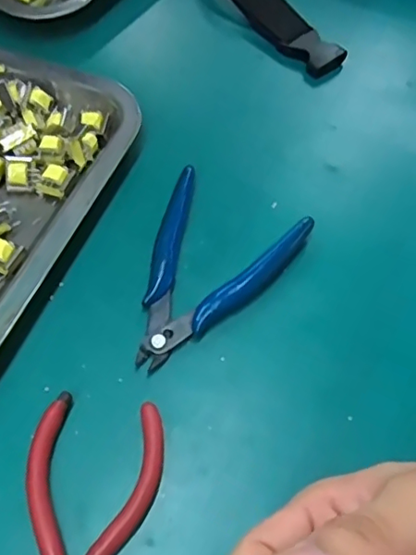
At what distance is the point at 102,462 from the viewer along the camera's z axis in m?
0.26

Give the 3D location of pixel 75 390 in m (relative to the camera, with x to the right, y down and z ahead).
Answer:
(-0.064, 0.055, 0.274)

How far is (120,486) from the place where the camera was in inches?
10.07

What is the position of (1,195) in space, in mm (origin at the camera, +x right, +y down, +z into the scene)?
(-122, -48, 334)

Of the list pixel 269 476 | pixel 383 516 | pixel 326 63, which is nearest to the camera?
pixel 383 516

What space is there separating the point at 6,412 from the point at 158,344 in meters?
0.08

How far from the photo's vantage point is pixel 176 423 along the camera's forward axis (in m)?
0.27

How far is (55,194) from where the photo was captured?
12.77 inches

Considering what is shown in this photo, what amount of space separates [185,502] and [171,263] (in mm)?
124

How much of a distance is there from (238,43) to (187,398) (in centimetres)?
27.9

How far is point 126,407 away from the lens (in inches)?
10.69

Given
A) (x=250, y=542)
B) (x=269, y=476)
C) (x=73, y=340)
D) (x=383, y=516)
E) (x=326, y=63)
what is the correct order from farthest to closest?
(x=326, y=63) > (x=73, y=340) > (x=269, y=476) > (x=250, y=542) > (x=383, y=516)

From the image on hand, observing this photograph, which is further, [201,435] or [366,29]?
[366,29]

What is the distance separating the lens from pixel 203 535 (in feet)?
0.79

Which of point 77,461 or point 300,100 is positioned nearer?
point 77,461

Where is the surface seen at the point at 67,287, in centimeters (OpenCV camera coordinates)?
(-7.5, 0.5, 30.3)

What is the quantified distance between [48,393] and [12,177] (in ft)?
0.42

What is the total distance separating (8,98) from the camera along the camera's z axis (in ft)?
1.08

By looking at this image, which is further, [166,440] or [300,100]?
[300,100]

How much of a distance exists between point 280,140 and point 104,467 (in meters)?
0.25

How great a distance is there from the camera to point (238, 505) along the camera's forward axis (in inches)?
9.77

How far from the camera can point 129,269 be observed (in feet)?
1.01
